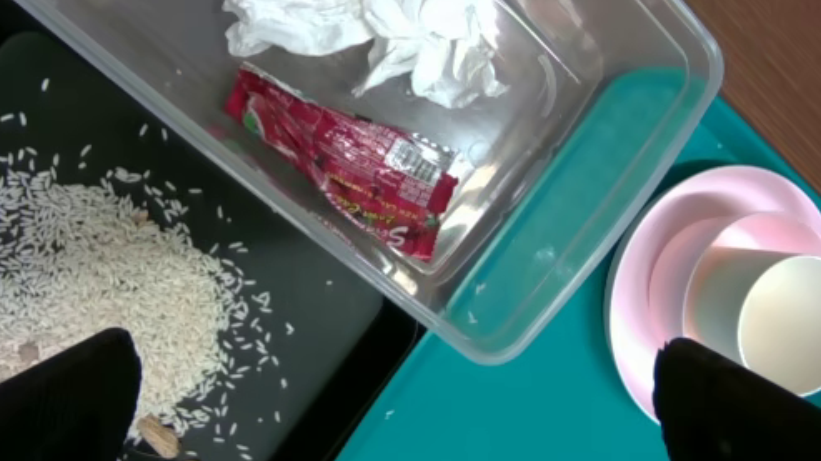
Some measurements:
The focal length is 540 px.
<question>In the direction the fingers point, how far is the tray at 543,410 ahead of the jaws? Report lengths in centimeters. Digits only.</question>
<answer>17.9</answer>
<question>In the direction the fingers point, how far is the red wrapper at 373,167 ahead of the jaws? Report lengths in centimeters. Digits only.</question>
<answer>20.3</answer>
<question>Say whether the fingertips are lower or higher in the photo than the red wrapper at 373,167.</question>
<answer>lower</answer>
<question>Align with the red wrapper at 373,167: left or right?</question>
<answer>left</answer>
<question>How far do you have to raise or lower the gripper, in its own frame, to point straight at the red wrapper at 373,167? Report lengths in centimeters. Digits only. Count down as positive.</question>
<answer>6.1</answer>
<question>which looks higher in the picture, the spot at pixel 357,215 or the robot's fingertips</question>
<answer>the spot at pixel 357,215</answer>
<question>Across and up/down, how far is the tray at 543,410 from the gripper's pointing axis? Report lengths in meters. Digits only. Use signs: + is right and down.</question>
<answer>0.095, 0.228</answer>
